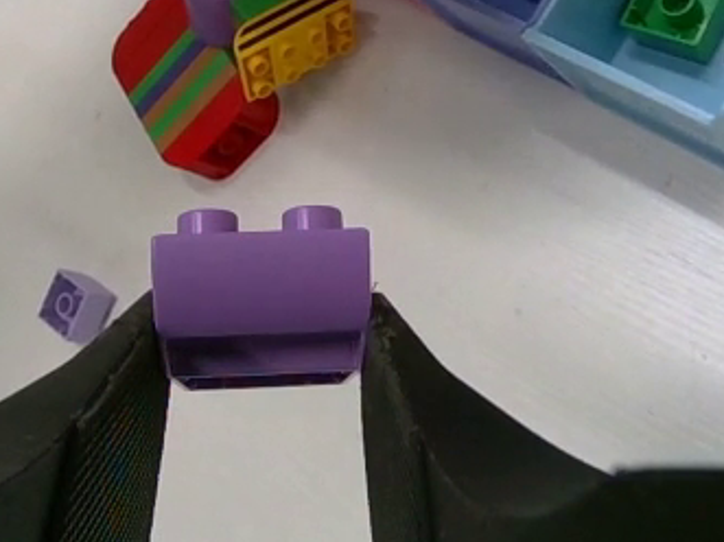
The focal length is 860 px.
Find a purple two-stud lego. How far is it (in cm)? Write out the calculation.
Pixel: (77, 304)
Edge pixels: (64, 338), (89, 278)
Apparent size = √((89 - 64)² + (338 - 278)²) = 65 px
Actual size ≈ 3.7 cm
Distance = focal length · actual size / apparent size = 860 · 3.7 / 65 = 49.0 cm
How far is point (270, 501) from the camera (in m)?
0.41
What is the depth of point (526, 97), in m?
0.38
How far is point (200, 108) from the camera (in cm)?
44.9
